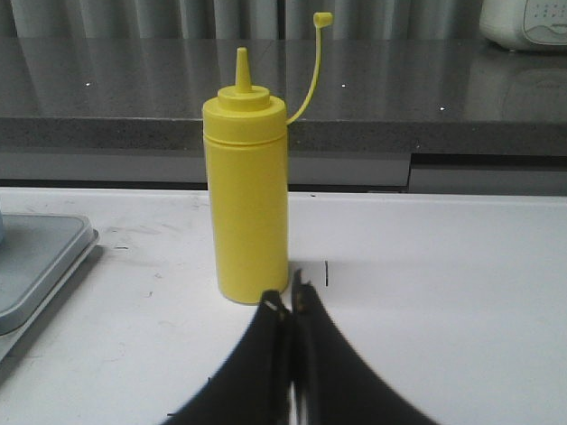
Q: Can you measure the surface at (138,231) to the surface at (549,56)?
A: 78.9cm
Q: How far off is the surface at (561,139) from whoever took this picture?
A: 49.3cm
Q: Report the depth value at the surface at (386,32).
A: 103.3cm
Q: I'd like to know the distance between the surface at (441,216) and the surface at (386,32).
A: 68.5cm
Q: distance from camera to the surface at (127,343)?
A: 34.0cm
